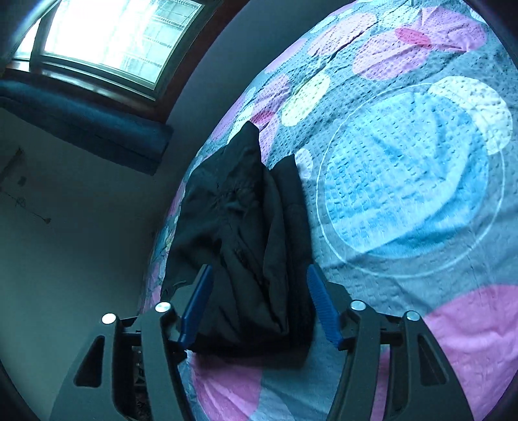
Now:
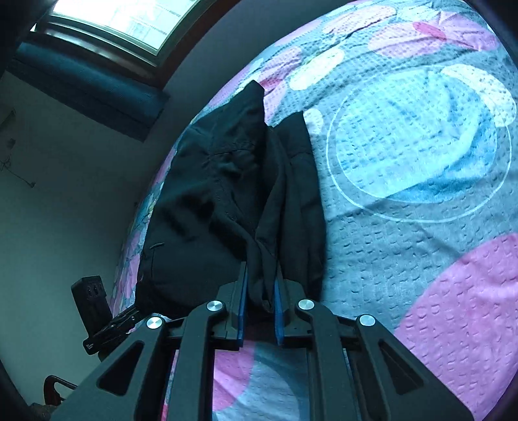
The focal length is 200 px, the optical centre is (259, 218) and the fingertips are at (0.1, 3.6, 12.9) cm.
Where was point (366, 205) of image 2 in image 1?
[348, 259]
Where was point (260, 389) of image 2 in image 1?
[266, 409]
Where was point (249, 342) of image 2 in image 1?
[257, 370]
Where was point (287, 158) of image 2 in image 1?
[281, 205]
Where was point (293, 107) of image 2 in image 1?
[285, 147]
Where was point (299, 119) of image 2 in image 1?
[291, 163]
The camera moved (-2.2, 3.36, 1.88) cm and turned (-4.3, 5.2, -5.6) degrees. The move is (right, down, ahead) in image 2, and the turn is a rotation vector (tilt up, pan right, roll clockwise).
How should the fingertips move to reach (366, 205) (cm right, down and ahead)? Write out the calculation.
In image 1: (348, 259)
Lens distortion: too large to triangulate
Depth by eye: about 12.2 cm
Right of the camera: about 7.3 cm
Down from the camera: about -0.9 cm
From the fingertips = (right, down, depth) - fingertips = (7.3, -0.9, 12.2) - (0.1, 3.6, 12.9) = (7.2, -4.5, -0.7) cm
Is that point where the fingertips would close? no
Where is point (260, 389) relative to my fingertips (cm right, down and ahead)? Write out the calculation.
In image 1: (266, 409)
Lens distortion: too large to triangulate
Depth by eye: about 11.3 cm
Right of the camera: about 0.0 cm
Down from the camera: about 13.3 cm
From the fingertips = (right, down, depth) - fingertips = (0.0, 13.3, 11.3) - (0.1, 3.6, 12.9) = (-0.1, 9.7, -1.6) cm
Is that point where the fingertips would close? no
